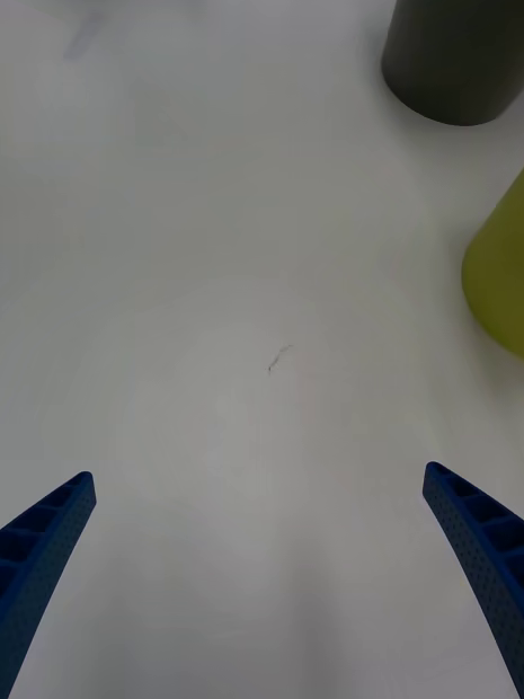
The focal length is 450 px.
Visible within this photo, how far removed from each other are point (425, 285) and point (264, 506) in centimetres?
24.0

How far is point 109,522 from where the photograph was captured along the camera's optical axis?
0.281 m

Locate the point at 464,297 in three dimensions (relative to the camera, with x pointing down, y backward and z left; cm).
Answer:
(-4.7, -40.1, -18.3)

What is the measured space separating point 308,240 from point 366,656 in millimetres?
319

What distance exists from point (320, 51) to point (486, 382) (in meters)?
0.402

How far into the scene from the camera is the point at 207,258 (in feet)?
1.214

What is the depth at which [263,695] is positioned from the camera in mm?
263

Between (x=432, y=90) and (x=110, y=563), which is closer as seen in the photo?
(x=110, y=563)

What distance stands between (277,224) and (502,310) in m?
0.202

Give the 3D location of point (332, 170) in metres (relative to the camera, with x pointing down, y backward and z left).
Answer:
(-0.174, -0.433, -0.069)

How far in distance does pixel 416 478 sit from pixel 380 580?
0.254ft

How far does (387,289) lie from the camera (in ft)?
1.288

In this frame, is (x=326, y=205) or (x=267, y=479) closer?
(x=267, y=479)

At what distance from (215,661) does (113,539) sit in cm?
9.7

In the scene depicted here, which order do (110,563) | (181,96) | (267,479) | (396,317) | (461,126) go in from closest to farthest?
(110,563), (267,479), (396,317), (181,96), (461,126)

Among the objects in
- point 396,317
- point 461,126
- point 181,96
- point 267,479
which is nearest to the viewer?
point 267,479

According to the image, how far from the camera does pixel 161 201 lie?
38.2 cm

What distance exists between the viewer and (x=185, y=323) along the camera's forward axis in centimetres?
34.4

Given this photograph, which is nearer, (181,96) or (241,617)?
(241,617)

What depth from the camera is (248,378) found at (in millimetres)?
338

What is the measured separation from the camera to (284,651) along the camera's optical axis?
0.274 metres

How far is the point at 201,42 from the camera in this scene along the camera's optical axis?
0.468m

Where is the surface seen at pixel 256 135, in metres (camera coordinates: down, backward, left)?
(-0.209, -0.433, 0.006)
